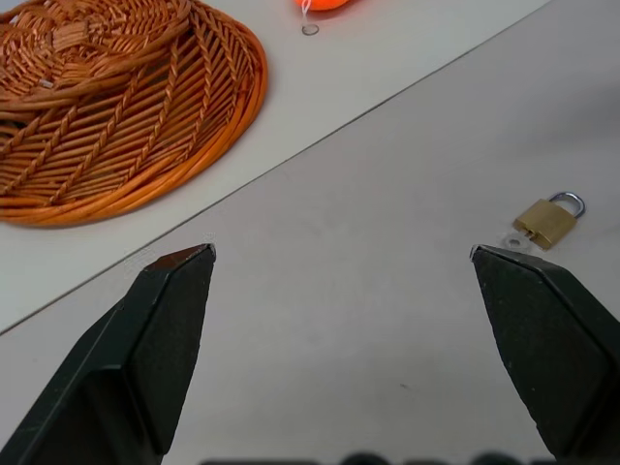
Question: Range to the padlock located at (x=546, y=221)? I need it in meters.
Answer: 0.218 meters.

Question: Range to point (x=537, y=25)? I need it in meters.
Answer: 0.340 meters.

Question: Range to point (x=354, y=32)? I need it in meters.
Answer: 0.376 meters.

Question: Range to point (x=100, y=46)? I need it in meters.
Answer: 0.284 meters.

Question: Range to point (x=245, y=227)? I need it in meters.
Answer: 0.256 meters.

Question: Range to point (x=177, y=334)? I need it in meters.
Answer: 0.075 meters.

